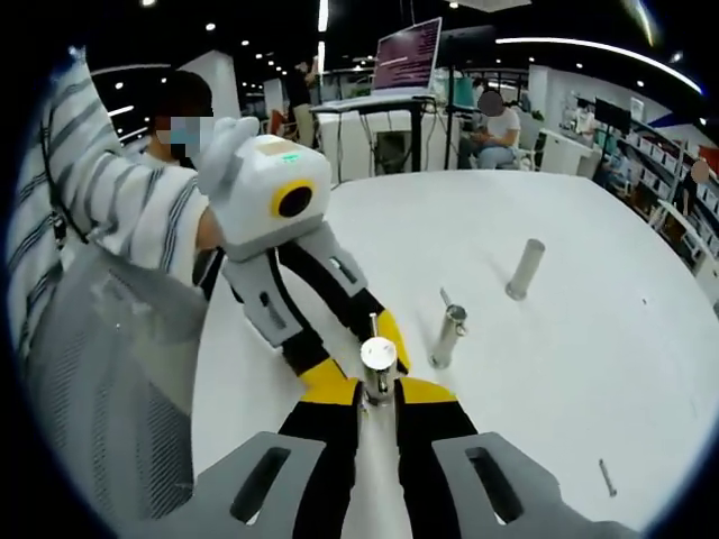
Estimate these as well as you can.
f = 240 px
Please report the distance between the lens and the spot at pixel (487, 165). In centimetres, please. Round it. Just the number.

160

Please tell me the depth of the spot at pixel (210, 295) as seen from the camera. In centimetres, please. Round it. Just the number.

25

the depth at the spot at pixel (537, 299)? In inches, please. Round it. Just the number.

8

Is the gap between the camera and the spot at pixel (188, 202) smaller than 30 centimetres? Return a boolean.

True

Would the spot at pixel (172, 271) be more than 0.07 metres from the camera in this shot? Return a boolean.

True

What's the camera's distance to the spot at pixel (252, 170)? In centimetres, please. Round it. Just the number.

10

